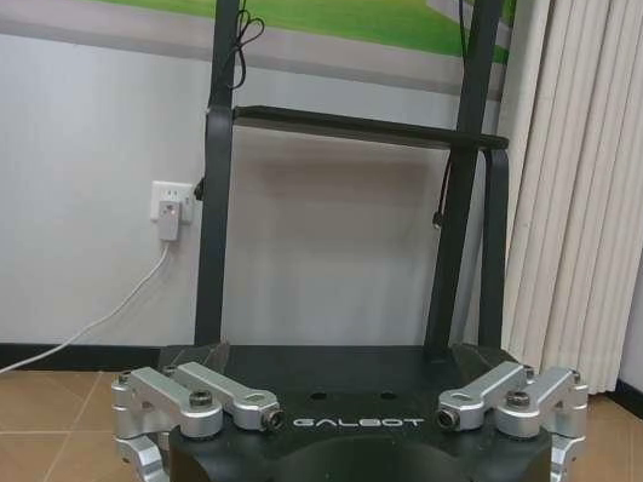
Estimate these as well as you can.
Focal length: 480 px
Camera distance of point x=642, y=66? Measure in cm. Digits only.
101.0
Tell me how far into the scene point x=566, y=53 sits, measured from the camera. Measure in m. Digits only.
0.970
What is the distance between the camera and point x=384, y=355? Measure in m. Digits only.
1.089
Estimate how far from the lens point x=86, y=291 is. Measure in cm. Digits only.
101.4
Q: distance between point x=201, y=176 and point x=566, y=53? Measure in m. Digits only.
0.798
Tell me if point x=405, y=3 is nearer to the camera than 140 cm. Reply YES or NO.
YES
